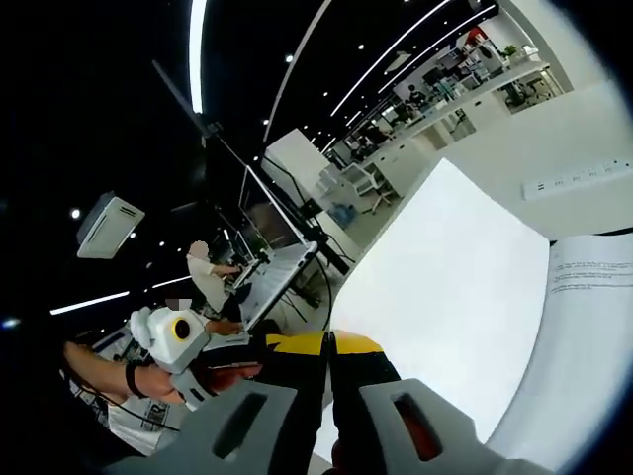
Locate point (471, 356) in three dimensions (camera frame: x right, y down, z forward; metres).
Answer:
(0.152, 0.119, 0.152)

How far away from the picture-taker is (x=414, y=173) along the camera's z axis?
2.35m

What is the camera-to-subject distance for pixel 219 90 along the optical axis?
2126 mm

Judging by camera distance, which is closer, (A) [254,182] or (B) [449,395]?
(B) [449,395]

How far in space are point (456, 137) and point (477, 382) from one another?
425.0 centimetres

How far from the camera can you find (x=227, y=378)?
0.686 feet

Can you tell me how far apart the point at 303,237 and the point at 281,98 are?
12.305 ft

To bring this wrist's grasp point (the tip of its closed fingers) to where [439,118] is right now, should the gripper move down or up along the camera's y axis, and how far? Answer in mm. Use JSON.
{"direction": "up", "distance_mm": 1438}

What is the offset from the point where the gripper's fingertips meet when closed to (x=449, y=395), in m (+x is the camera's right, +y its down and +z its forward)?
(0.119, 0.089, 0.010)

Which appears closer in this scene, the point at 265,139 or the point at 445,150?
the point at 445,150

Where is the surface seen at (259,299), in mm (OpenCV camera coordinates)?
(-166, 146, 499)

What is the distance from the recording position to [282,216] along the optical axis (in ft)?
1.56

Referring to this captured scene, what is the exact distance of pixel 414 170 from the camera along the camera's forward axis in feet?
7.59

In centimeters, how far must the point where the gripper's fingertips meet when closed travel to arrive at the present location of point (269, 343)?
13.6

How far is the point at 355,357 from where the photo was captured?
83 mm

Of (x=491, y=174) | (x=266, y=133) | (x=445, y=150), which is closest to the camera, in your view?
(x=491, y=174)

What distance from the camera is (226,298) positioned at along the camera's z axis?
2031mm

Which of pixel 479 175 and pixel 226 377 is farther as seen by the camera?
pixel 479 175

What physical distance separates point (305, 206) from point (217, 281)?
9.620 feet

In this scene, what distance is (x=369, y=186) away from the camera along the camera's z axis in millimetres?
3042

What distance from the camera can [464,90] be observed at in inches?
71.91

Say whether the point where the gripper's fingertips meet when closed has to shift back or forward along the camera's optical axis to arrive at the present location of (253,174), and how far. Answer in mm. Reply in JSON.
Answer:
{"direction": "forward", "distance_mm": 323}

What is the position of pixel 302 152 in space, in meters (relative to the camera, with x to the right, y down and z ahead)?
(-0.511, -2.007, 4.390)

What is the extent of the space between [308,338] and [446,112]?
259.5cm

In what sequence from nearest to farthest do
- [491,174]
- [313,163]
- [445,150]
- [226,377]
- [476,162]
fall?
[226,377], [491,174], [476,162], [445,150], [313,163]

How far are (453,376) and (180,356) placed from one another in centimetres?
28.6

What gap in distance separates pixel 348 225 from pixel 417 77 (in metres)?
4.32
